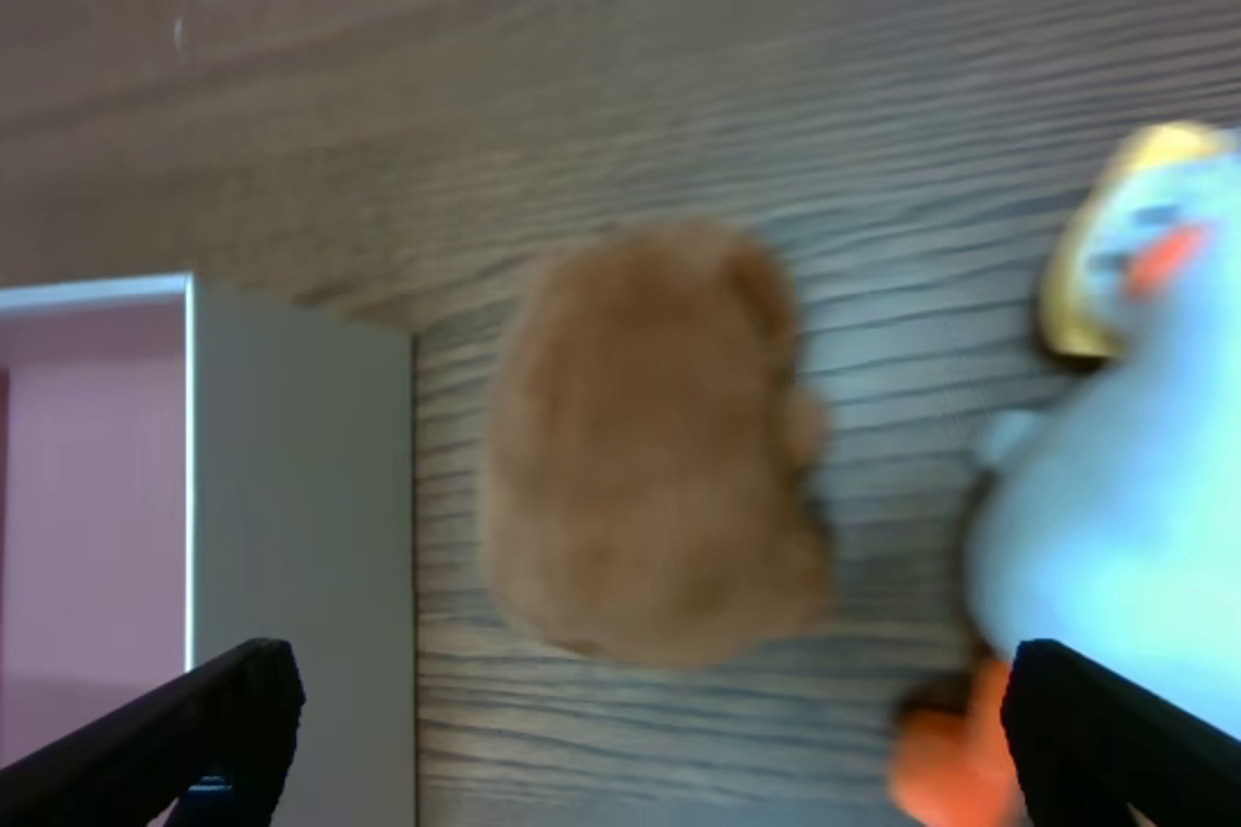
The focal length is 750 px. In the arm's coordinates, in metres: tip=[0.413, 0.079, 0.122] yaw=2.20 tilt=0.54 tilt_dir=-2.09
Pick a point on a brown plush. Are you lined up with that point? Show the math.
Brown plush: pixel (651, 538)
Going straight down, the gripper lands at: (710, 598)
Offset right in the image ≈ -0.011 m
Offset up in the image ≈ 0.013 m
Image right, in the arm's axes = (cos(yaw), sin(yaw)) = (cos(2.20), sin(2.20)) = (-0.589, 0.808)
Image up, in the arm's axes = (-sin(yaw), cos(yaw)) = (-0.808, -0.589)
Move = offset right × image right + offset up × image up = -0.011 × (-0.589, 0.808) + 0.013 × (-0.808, -0.589) = (-0.004, -0.017) m
Target = tip + move = (0.413, 0.079) + (-0.004, -0.017) = (0.409, 0.062) m
Length of the move = √((-0.004)² + (-0.017)²) = 0.017 m
Lined up (within 0.02 m)? 0.017 < 0.02, so yes
